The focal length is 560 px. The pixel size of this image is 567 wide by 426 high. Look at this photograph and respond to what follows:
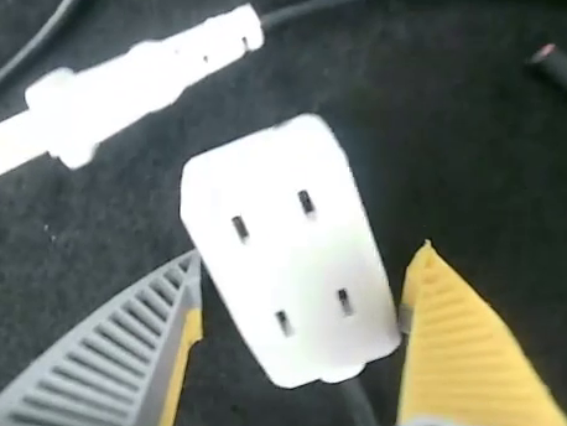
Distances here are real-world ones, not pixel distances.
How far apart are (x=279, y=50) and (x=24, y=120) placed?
4.8cm

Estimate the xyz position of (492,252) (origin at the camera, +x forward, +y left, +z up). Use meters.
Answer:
(0.130, -0.046, -0.008)

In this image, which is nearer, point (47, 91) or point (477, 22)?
point (47, 91)

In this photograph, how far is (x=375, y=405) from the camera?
0.469 feet

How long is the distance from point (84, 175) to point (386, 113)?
0.204 ft

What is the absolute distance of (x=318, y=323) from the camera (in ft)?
0.368

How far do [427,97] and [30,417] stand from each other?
0.294 feet

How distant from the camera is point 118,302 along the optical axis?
105 millimetres

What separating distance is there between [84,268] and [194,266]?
0.080ft

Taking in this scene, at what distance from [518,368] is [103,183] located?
81mm

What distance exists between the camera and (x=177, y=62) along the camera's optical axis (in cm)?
9.3

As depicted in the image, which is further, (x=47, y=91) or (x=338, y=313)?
(x=338, y=313)

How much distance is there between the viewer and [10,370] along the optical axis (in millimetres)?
128

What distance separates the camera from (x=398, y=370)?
0.140m

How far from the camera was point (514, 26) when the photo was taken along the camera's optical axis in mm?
110

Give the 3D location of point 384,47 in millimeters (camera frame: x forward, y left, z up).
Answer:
(108, -19, 32)

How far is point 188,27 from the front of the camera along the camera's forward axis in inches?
4.03

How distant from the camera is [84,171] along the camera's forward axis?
0.364 feet

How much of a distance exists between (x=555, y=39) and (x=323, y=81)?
0.045 m

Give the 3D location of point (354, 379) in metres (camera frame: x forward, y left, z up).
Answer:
(0.139, -0.017, -0.039)
